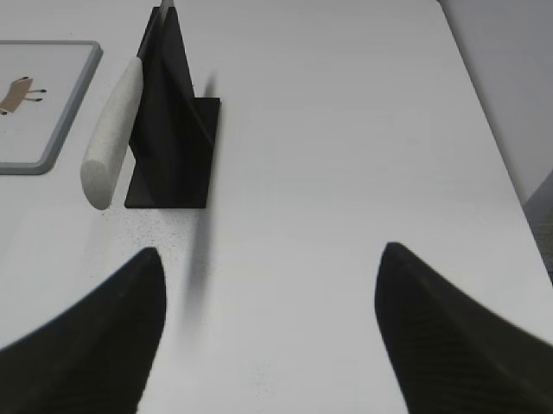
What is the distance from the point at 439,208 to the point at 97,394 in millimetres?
386

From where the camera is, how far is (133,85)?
31.1 cm

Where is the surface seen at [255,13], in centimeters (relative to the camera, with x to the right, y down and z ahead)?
(-3.3, -25.6, 61.2)

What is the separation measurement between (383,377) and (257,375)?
9.6 centimetres

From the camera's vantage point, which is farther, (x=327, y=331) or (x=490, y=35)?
(x=490, y=35)

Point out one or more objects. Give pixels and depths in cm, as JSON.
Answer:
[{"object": "knife", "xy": [113, 129], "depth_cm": 27.6}, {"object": "stand", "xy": [171, 164], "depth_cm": 39.8}]

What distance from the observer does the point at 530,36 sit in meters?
0.427

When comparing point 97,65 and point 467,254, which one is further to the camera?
point 97,65

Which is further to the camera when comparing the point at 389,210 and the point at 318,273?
the point at 389,210

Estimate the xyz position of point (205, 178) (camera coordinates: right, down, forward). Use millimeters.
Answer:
(-75, -13, 433)

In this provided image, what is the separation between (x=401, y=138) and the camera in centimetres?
46.6

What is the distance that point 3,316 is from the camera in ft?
1.152

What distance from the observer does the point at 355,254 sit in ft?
1.258

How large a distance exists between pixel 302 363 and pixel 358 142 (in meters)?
0.240

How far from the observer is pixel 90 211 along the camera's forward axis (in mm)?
414

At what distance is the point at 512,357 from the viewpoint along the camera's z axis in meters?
0.069

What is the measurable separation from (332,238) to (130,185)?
208 mm

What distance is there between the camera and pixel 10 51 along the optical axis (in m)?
0.558
